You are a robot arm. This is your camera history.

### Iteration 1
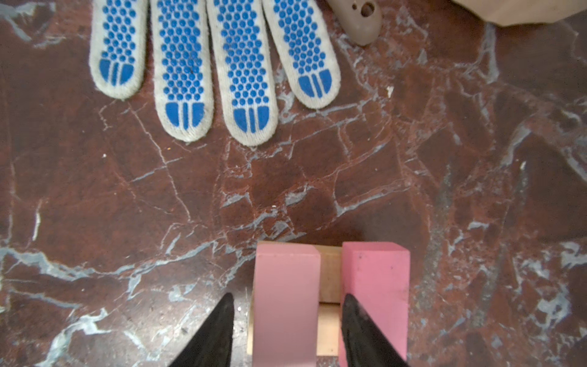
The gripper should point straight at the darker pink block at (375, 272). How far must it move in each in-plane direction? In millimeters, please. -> Slide 43 mm to the right and 10 mm up.
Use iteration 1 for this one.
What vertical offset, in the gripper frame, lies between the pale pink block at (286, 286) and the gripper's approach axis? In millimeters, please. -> Roughly 7 mm up.

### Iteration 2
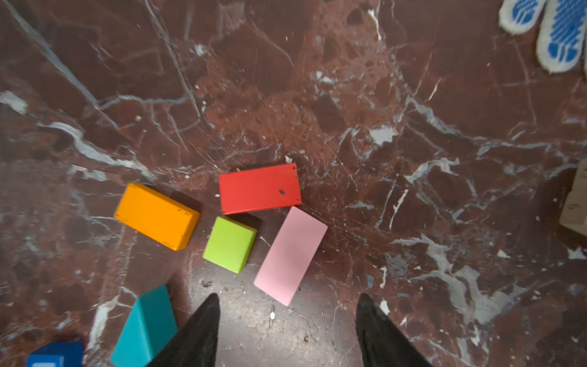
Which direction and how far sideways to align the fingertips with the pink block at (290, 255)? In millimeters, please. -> Should be 5 mm to the right.

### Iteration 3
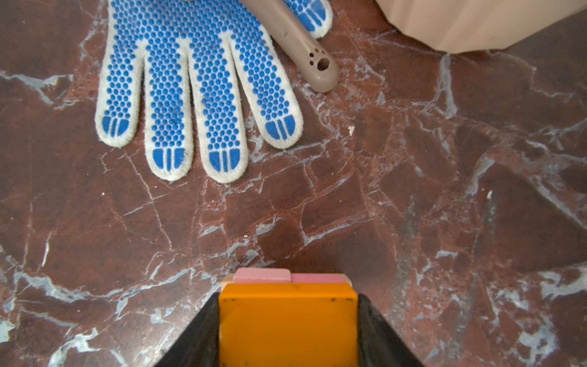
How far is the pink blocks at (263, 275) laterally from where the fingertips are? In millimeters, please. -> 10 mm to the left, approximately.

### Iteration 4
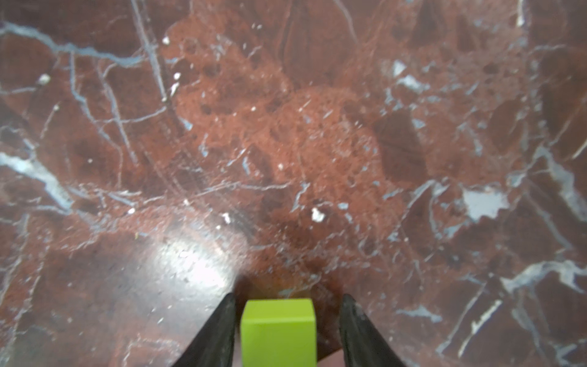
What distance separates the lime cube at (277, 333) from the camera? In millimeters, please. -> The lime cube at (277, 333) sits about 81 mm away.

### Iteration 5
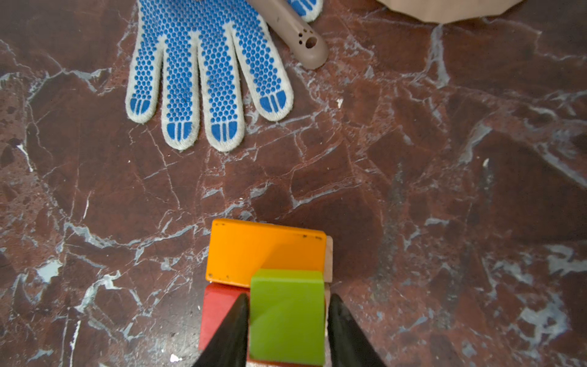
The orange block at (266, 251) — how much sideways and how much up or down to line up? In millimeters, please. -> The move is 8 mm to the left and 15 mm up.

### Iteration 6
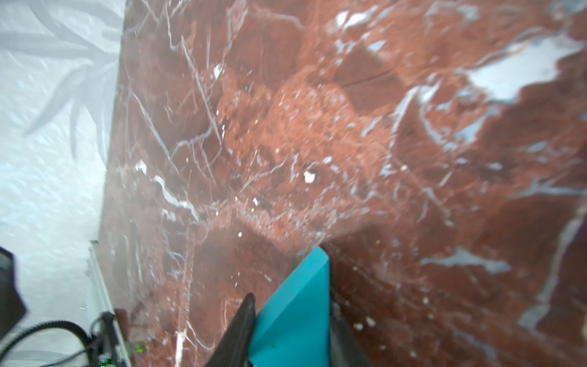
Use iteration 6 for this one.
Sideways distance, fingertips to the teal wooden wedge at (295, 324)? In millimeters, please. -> It comes to 4 mm to the right.
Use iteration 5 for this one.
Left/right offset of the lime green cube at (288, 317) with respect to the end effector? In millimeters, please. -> That's 2 mm to the right.
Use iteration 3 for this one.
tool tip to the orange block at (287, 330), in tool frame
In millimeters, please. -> Go 2 mm to the right, 1 mm down and 11 mm back.
